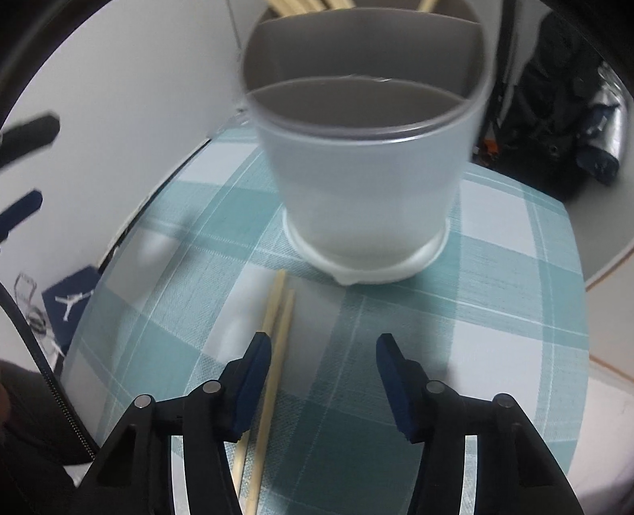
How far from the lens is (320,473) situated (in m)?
0.095

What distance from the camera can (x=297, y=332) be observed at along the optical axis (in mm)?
142

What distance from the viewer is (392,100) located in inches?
2.92

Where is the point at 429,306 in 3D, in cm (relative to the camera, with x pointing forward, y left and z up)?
(14.0, -7.0, -3.0)

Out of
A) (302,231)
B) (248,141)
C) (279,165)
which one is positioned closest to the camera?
(279,165)

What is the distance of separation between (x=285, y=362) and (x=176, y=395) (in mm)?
80

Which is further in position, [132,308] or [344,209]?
[132,308]

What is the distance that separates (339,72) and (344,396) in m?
0.172

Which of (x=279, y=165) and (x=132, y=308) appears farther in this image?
(x=132, y=308)

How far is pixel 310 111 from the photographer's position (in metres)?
0.085

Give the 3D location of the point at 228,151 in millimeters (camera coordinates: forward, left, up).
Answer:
(263, 106, 126)

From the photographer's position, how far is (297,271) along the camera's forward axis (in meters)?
0.166

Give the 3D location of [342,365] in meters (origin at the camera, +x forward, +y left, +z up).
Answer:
(0.129, -0.014, -0.060)

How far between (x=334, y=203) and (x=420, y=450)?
0.441 feet

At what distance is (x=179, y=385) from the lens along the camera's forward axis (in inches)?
5.04

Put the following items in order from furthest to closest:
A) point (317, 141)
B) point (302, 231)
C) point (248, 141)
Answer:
1. point (248, 141)
2. point (302, 231)
3. point (317, 141)

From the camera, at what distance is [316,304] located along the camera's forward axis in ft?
0.496

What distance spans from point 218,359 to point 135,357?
7.8cm

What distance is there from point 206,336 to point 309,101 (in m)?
0.146

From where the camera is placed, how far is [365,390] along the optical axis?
0.119m

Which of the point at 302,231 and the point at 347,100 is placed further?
the point at 302,231

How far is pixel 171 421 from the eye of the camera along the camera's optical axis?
0.193 feet

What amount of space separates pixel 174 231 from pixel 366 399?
0.208 meters
